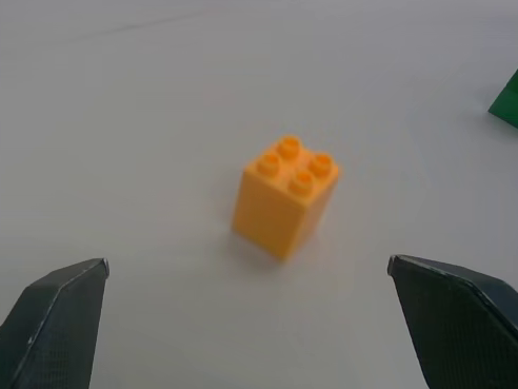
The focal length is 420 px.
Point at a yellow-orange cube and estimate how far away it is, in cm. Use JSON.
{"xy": [289, 186], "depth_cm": 15.9}
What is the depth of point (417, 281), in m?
0.088
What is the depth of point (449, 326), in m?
0.077
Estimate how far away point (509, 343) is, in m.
0.062
